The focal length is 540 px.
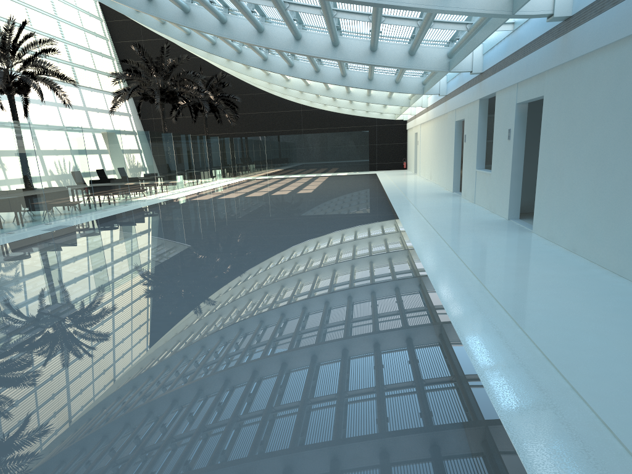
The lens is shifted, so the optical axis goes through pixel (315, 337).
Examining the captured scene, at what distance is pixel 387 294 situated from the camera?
6.26 metres

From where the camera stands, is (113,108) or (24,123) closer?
(24,123)

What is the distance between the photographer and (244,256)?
29.5 feet

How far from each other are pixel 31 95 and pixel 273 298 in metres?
26.1

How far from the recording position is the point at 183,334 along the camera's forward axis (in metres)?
5.20

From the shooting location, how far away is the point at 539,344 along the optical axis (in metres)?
4.36

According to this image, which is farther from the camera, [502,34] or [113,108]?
[113,108]

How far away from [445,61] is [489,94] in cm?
157

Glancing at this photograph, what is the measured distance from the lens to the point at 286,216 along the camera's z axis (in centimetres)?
1429

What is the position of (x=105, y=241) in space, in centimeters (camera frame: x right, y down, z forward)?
(-445, -202, 1139)

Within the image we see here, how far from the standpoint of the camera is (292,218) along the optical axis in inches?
544

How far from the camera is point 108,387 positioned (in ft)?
13.3

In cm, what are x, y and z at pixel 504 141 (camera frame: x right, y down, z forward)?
(403, -419, 1150)

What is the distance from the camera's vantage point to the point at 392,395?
3706 mm

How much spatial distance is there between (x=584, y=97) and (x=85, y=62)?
3296 centimetres

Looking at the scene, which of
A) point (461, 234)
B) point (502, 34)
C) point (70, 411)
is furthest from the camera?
point (502, 34)

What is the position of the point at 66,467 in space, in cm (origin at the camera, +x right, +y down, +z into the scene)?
(-140, 73, 302)

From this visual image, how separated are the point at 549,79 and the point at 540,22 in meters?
1.15

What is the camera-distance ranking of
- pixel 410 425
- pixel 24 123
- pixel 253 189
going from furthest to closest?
pixel 253 189 → pixel 24 123 → pixel 410 425

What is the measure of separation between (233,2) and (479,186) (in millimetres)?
7382

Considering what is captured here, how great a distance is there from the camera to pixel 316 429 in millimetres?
3304

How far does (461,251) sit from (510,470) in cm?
596

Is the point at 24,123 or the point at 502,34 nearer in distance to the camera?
the point at 502,34
